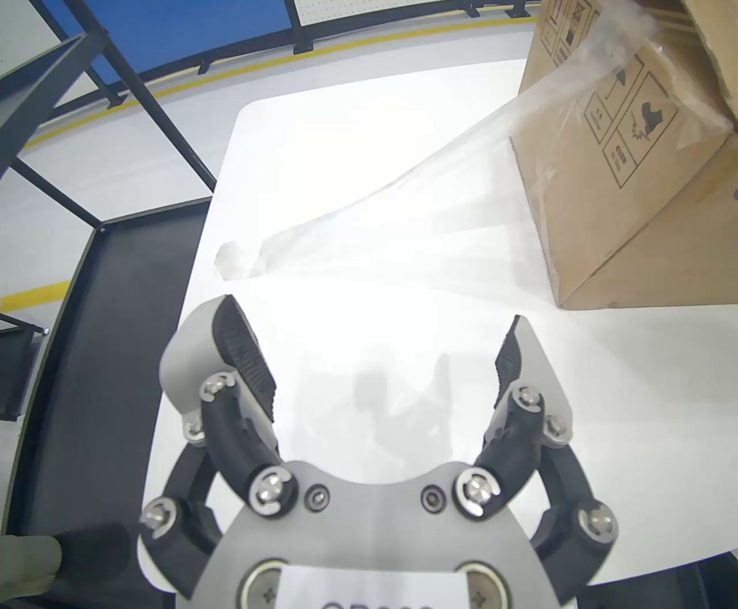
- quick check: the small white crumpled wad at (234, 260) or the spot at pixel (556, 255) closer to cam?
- Pretty sure it's the spot at pixel (556, 255).
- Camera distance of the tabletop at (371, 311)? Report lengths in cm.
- Somewhere near 25 centimetres.
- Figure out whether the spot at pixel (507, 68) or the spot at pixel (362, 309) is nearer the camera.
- Closer: the spot at pixel (362, 309)
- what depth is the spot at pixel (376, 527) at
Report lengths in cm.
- 5 centimetres from the camera.
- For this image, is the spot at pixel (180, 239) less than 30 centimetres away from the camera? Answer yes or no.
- no
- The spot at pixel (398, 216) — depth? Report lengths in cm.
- Roughly 29 centimetres.
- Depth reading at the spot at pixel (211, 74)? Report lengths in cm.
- I'd estimate 182 centimetres.
